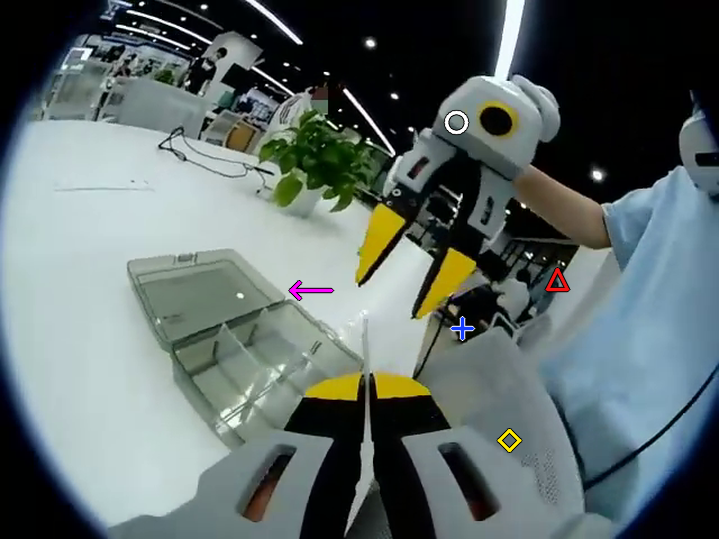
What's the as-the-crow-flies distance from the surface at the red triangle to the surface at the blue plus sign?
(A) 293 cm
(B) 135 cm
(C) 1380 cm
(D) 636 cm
(B)

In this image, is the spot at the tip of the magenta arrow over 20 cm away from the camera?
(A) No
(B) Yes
(B)

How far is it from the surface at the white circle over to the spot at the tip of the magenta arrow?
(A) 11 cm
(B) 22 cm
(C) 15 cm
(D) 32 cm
(D)

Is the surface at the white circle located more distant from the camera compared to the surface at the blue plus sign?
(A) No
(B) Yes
(A)

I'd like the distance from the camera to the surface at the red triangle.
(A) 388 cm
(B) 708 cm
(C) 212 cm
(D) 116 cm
(C)

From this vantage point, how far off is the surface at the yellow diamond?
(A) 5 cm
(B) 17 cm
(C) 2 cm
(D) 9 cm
(B)

